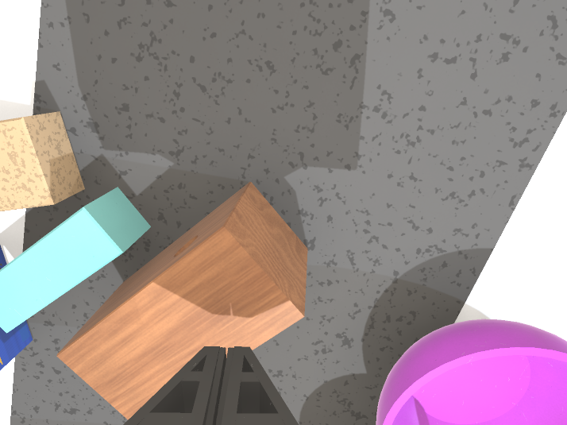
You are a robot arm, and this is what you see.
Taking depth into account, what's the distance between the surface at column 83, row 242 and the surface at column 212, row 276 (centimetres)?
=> 6.7
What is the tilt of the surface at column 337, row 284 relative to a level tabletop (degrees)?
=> 0
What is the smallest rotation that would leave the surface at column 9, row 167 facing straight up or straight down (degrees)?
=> 0
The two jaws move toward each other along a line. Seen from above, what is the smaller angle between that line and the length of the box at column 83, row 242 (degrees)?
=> 36
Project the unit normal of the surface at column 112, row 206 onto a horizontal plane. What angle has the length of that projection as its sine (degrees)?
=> 90
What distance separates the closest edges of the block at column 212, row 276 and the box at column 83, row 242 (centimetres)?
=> 1.3
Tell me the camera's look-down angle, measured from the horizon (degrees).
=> 70
